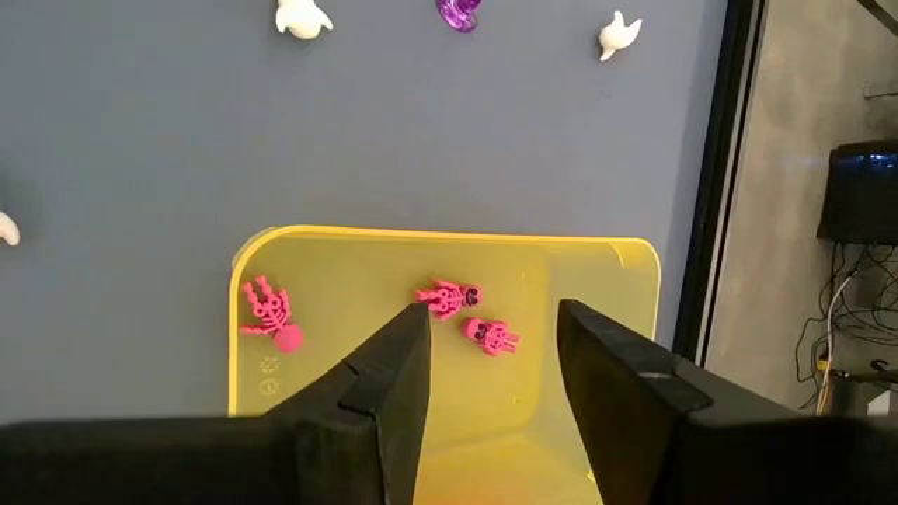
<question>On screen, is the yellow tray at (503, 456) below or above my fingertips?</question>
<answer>below</answer>
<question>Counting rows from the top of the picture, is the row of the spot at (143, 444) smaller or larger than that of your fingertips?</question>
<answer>larger</answer>
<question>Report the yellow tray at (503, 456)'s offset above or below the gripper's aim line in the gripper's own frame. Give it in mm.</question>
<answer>132 mm down</answer>
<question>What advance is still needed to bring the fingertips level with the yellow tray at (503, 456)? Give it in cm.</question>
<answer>9 cm</answer>
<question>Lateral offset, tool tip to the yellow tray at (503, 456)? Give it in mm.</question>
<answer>19 mm right</answer>
